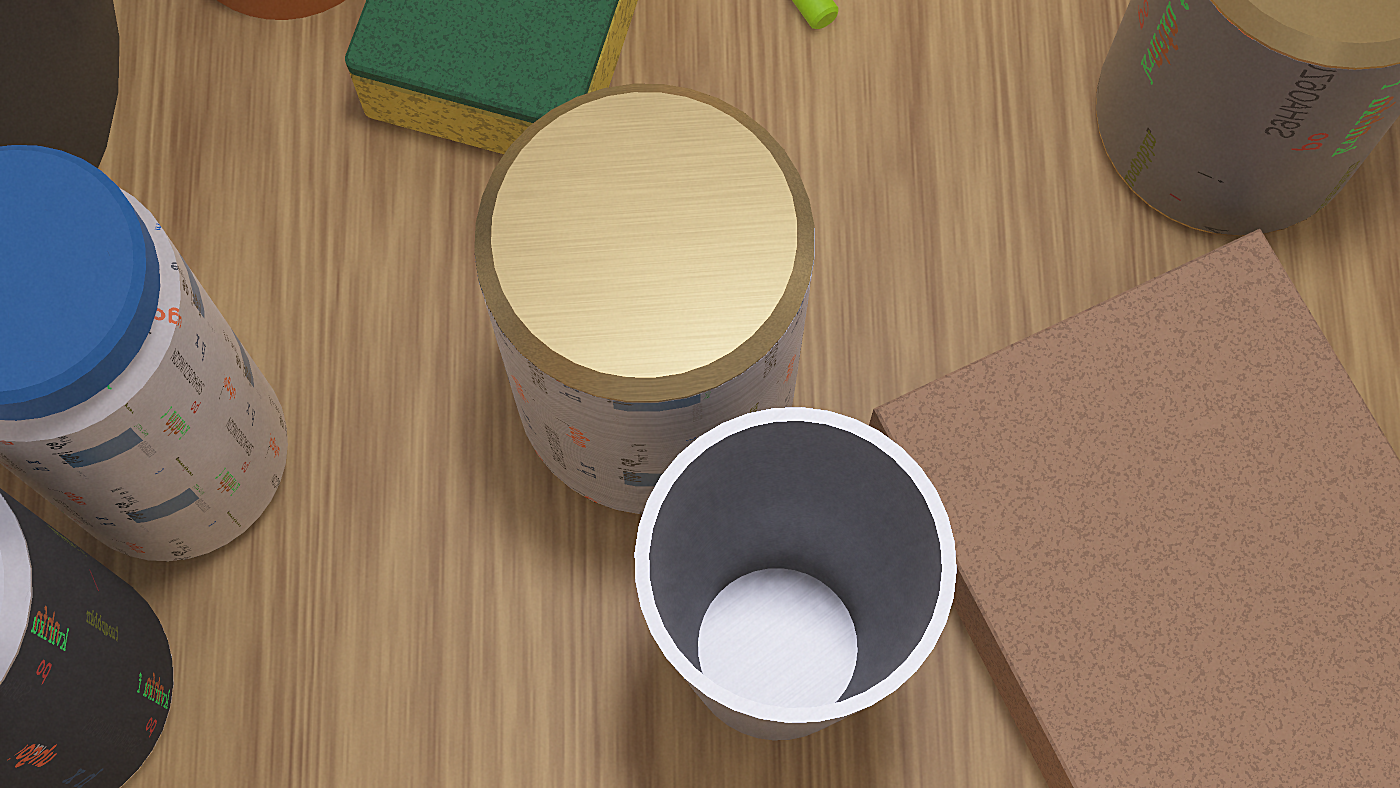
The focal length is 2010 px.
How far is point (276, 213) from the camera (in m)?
0.553
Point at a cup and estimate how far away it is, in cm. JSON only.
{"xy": [794, 569], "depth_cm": 51.9}
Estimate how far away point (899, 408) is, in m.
0.507
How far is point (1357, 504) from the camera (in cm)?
50.0
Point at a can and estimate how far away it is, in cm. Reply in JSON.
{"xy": [643, 280], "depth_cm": 43.0}
